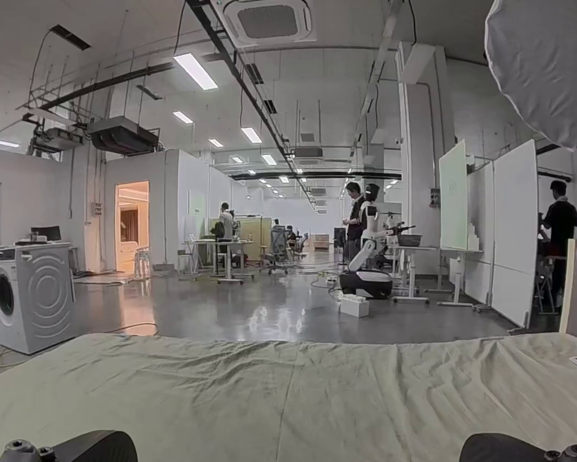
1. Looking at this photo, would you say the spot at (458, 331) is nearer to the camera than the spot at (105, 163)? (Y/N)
Y.
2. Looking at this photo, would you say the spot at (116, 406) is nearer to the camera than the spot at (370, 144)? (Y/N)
Y.
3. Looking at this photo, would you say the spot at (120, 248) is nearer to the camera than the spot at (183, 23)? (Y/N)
N.
